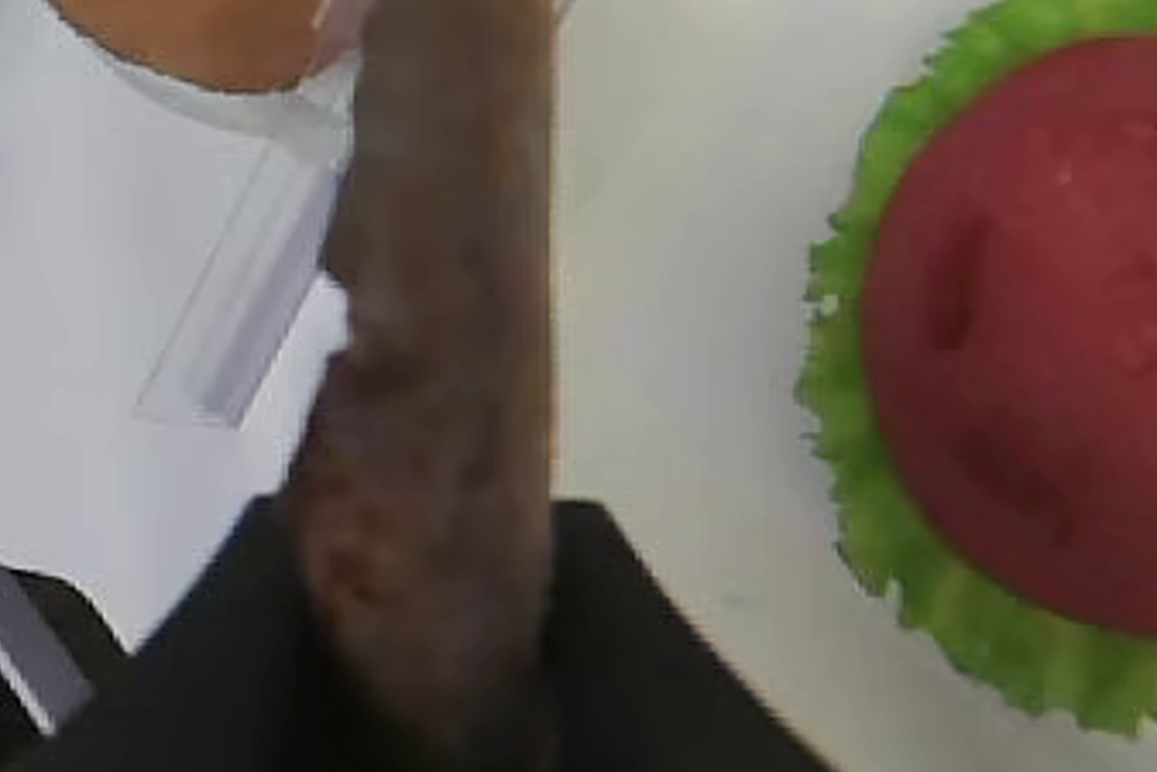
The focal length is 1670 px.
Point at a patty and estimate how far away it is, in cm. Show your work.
Location: (448, 262)
Endpoints: (300, 446), (551, 446)
Size in pixels = 551 − 300 = 251 px
Actual size ≈ 1.6 cm
Depth = focal length × actual size ÷ size in pixels = 1670 × 1.6 ÷ 251 = 10.6 cm
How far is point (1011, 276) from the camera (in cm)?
24.5
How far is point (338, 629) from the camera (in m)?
0.10
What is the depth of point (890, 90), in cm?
29.5
